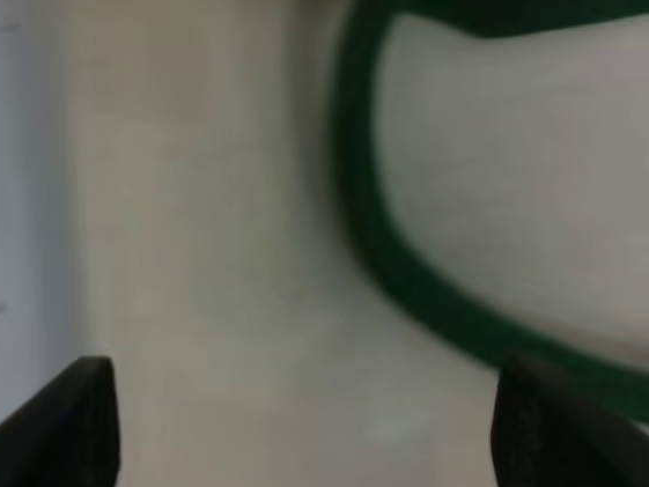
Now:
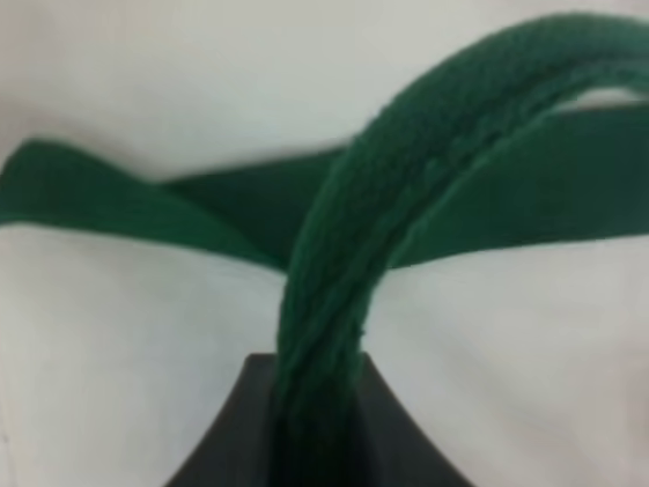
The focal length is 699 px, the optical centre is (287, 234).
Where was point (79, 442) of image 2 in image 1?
[199, 268]
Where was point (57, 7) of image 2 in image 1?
out of view
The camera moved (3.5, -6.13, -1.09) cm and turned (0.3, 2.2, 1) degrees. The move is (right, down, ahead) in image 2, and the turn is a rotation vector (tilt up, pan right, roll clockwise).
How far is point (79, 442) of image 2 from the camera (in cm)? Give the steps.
In image 1: (199, 268)
Lens distortion: small
With the camera's turn undone = (199, 268) rotated by (-0.3, -2.2, -1) degrees = (172, 274)
Disparity in y = 274 − 442 = -168 px
Pixels from centre = 274 − 234 = 40 px
Depth = (focal length × move down − pixels from centre × move ahead) / disparity = (699 × (-6.13) − 40 × (-1.09)) / (-168) = (-4284.87 − (-43.6)) / (-168) = -4241.27 / (-168) = 25.2 cm
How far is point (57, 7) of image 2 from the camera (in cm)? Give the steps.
In image 1: out of view, so can't triangulate
Estimated depth ≈ 21.3 cm
